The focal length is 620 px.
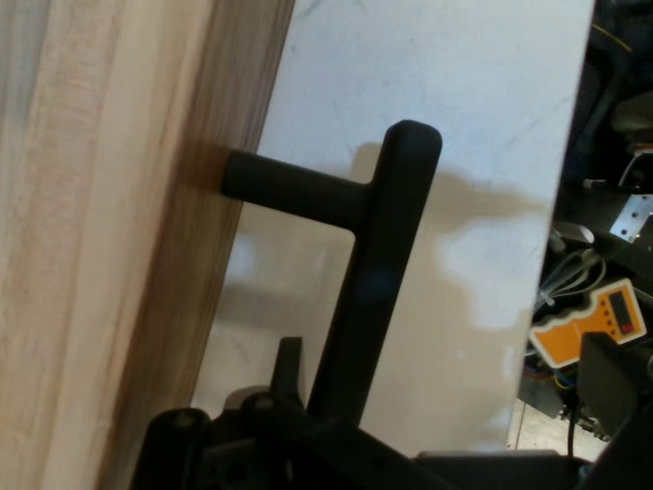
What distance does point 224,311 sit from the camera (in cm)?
24.2

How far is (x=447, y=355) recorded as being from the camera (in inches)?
9.49

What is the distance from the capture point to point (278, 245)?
238 millimetres

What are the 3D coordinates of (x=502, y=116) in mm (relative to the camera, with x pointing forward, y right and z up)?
(229, 65, 47)

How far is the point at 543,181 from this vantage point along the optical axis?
232mm

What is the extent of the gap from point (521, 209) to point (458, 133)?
0.123ft

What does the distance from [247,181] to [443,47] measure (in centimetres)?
10.5

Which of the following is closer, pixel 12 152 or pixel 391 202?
pixel 391 202

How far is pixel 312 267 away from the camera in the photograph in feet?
0.782

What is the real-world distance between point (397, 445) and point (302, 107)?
13.8 cm

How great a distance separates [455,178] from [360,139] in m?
0.039

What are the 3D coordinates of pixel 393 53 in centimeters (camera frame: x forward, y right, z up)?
(22.8, 2.4, 7.0)

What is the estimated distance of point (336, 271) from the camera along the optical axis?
0.238m

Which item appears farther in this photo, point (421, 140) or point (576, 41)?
point (576, 41)

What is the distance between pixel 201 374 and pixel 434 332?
0.093m

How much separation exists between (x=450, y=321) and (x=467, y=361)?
0.018m

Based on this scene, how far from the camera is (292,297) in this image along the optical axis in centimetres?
24.0

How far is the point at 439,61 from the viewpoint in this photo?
8.96 inches

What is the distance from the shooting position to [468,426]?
24.4 cm

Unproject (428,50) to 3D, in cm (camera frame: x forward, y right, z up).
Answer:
(22.7, 3.7, 7.1)

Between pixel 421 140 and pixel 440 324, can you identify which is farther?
pixel 440 324
